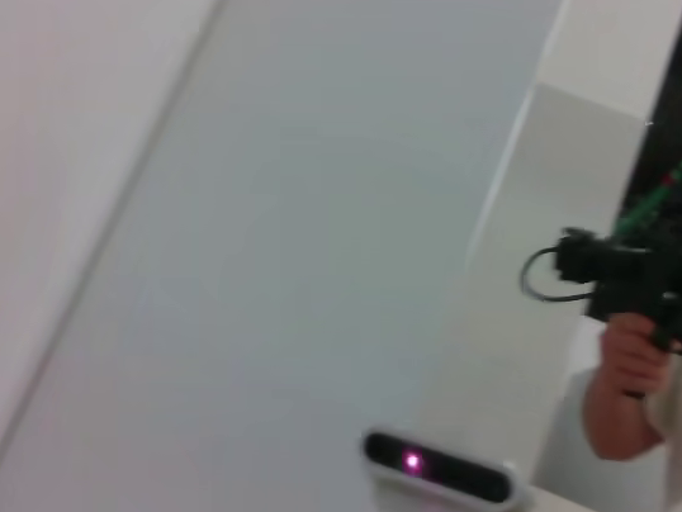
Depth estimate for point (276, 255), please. Roughly 0.89 metres
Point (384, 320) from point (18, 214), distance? Roughly 0.39 metres
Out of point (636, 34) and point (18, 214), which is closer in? Point (18, 214)
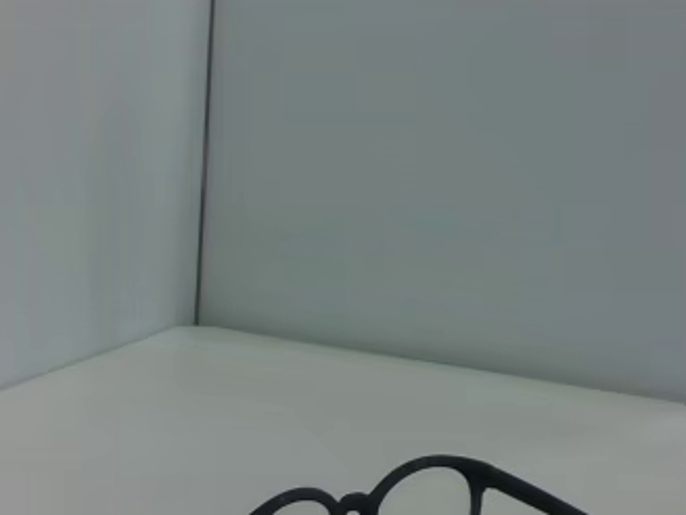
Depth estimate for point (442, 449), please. Roughly 0.73 metres
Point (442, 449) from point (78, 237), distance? Roughly 0.28 metres
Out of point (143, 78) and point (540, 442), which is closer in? Point (540, 442)
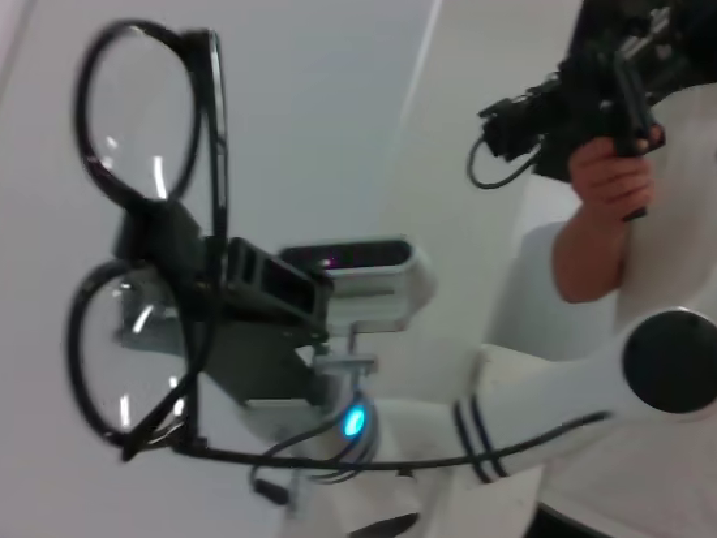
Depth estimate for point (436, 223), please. Roughly 1.70 metres
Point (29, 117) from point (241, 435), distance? Roughly 0.38 metres
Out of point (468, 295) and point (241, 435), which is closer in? Point (241, 435)
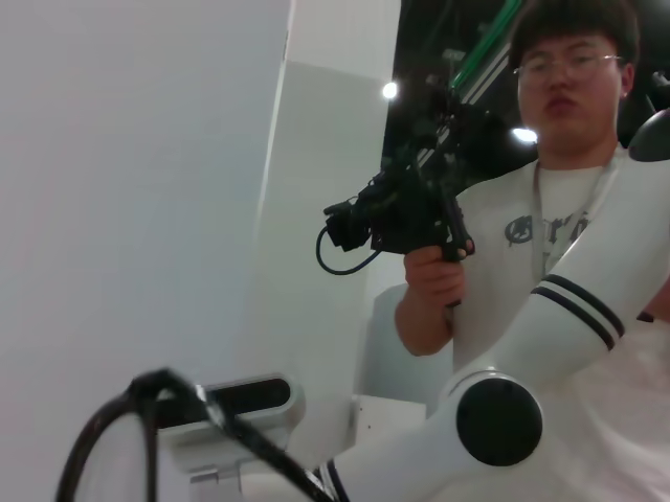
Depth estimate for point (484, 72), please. Roughly 3.21 metres
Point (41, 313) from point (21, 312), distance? Roughly 0.02 metres
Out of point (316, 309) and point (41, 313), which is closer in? Point (41, 313)
